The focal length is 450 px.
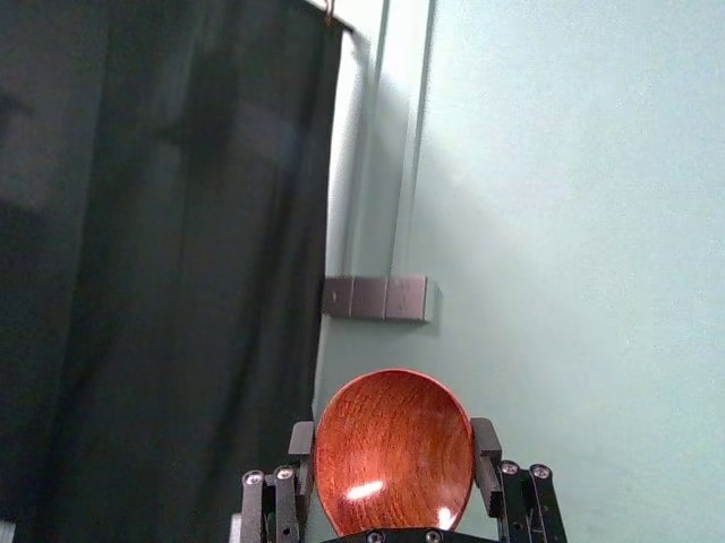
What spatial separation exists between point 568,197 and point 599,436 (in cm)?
38.5

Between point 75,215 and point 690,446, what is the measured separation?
99.4 centimetres

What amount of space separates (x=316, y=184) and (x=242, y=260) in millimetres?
242

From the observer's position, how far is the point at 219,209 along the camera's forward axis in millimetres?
882

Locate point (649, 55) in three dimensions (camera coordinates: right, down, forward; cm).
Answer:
(46.0, -34.7, 70.6)

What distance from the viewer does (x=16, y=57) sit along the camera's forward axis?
0.691 m

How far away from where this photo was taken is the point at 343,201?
40.04 inches

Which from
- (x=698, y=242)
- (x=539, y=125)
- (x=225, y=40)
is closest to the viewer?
(x=698, y=242)

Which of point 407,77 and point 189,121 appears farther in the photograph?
point 407,77

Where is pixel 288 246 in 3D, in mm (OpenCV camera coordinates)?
(-159, -57, 965)

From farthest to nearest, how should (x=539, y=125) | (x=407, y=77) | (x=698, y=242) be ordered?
(x=407, y=77)
(x=539, y=125)
(x=698, y=242)

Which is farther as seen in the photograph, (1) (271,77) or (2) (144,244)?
(1) (271,77)

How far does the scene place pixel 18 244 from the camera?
27.15 inches

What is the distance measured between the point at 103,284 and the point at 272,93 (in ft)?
1.686

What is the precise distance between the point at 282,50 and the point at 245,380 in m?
0.714

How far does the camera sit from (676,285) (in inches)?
25.42

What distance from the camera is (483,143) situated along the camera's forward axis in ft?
2.802

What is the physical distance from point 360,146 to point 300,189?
175 mm

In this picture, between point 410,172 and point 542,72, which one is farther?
point 410,172

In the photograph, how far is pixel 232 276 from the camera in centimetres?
89.8

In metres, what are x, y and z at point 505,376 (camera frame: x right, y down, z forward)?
(0.248, 0.179, 0.768)

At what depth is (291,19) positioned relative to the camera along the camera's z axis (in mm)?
981

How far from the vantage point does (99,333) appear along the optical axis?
0.761 m
